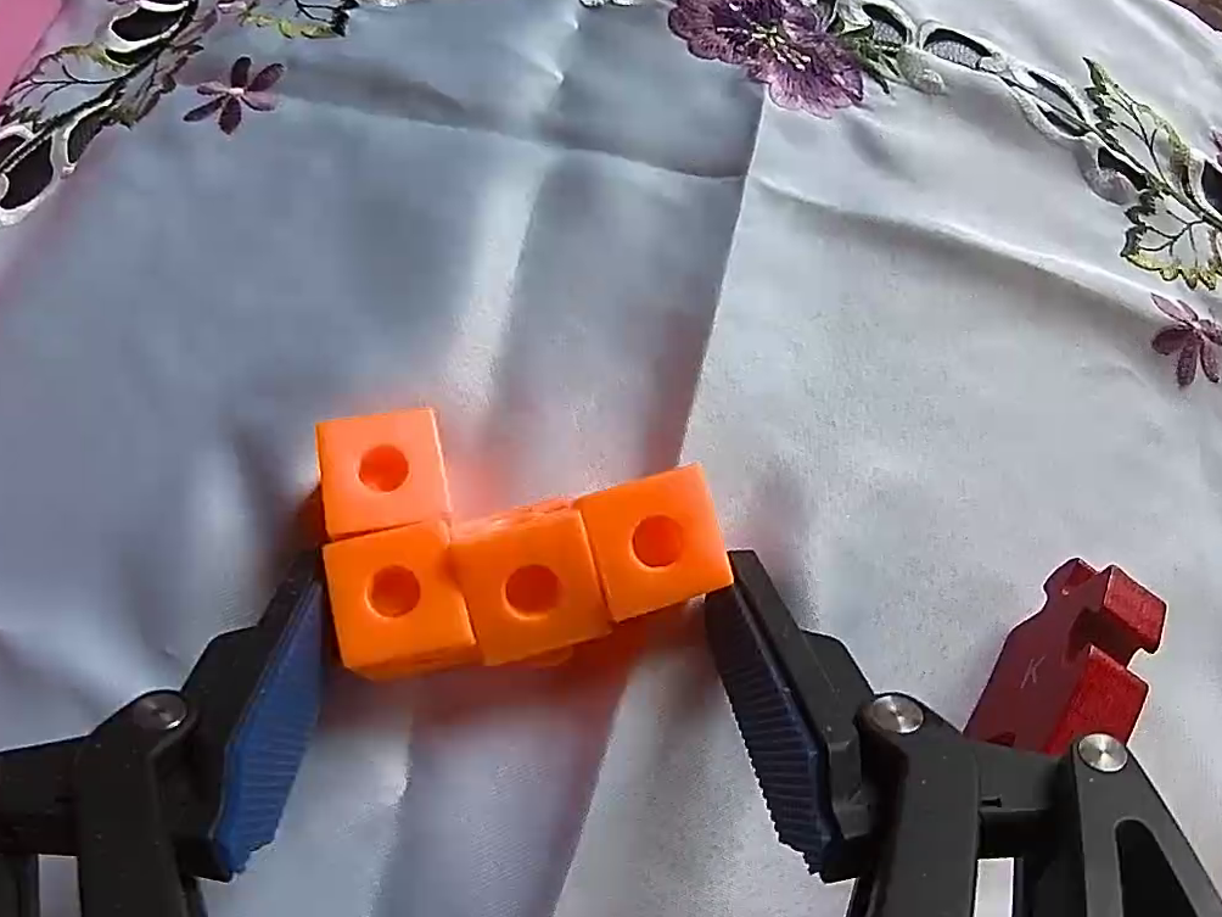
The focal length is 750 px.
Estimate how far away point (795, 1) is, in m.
0.198
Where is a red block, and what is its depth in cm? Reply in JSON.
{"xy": [1060, 685], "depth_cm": 8.5}
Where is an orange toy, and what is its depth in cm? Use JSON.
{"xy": [391, 591], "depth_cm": 10.5}
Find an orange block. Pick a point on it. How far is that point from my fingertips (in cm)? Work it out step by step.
Where the fingertips would meet: at (531, 575), depth ≈ 12.9 cm
Orange block: at (654, 530), depth ≈ 10.8 cm
Forward = object depth - fingertip depth = 10.8 - 12.9 = -2.1 cm
Right of the fingertips ≈ 1.8 cm
Down from the fingertips ≈ -1.3 cm
Total distance = √(forward² + right² + down²) = √((-2.1)² + 1.8² + (-1.3)²) = 3.1 cm
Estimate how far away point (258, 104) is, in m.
0.182
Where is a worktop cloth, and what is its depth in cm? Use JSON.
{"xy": [573, 140], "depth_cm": 17.1}
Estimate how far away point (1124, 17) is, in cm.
20.8
